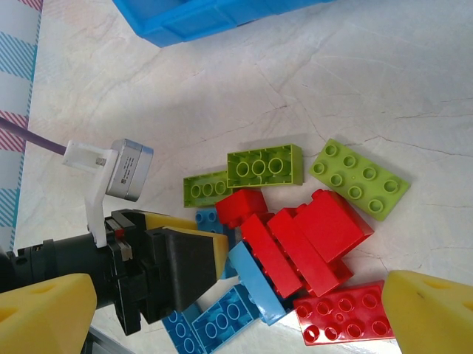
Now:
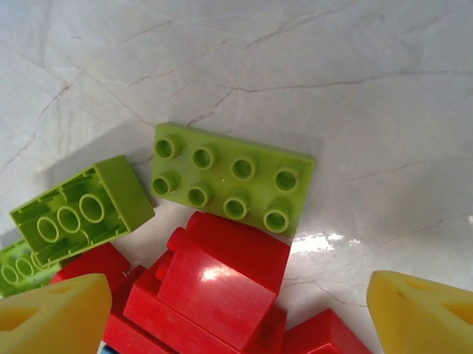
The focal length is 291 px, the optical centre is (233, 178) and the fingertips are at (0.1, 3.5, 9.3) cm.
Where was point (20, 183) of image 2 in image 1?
[228, 144]
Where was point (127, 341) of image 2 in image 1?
[260, 240]
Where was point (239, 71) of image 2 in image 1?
[385, 128]
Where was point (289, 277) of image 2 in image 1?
[365, 251]
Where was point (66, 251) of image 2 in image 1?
[247, 183]
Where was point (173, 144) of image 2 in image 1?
[336, 149]
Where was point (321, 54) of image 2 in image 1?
[435, 134]
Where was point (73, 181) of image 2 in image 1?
[273, 149]
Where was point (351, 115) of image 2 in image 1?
[440, 169]
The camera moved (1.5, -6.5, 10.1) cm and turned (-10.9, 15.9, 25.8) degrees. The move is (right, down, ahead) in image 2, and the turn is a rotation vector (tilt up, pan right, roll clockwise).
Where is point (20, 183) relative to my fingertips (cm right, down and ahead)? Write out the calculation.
In image 1: (228, 144)
Lens distortion: small
Without the rotation = (228, 144) rotated by (10.9, -15.9, -25.8) degrees = (116, 109)
Parallax in x = 116 - 20 = 96 px
Pixels from centre = 116 - 233 = -117 px
Depth = (focal length × move right - pixels from centre × move ahead) / parallax = (291 × 1.5 - (-117) × 10.1) / 96 = (436.5 - (-1181.7)) / 96 = 1618.2 / 96 = 16.9 cm
Right of the camera = (x - centre x) × depth / focal length = (20 - 233) × 16.9 / 291 = -12.4 cm
Down from the camera = (y - centre y) × depth / focal length = (183 - 178) × 16.9 / 291 = 0.3 cm
From the fingertips = (right, down, depth) - fingertips = (-12.4, 0.3, 16.9) - (0.1, 3.5, 9.3) = (-12.5, -3.2, 7.6) cm
Between the fingers? no
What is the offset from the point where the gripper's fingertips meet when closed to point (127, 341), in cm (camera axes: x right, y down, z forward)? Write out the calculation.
In image 1: (260, 240)
Lens distortion: small
Without the rotation = (260, 240) rotated by (10.9, -15.9, -25.8) degrees = (193, 186)
Parallax in y = 186 - 341 = -155 px
Pixels from centre = 186 - 178 = 8 px
Depth = (focal length × move down - pixels from centre × move ahead) / parallax = (291 × (-6.5) - 8 × 10.1) / (-155) = (-1891.5 - 80.8) / (-155) = -1972.3 / (-155) = 12.7 cm
Right of the camera = (x - centre x) × depth / focal length = (127 - 233) × 12.7 / 291 = -4.6 cm
Down from the camera = (y - centre y) × depth / focal length = (341 - 178) × 12.7 / 291 = 7.1 cm
From the fingertips = (right, down, depth) - fingertips = (-4.6, 7.1, 12.7) - (0.1, 3.5, 9.3) = (-4.7, 3.6, 3.4) cm
Between the fingers? no
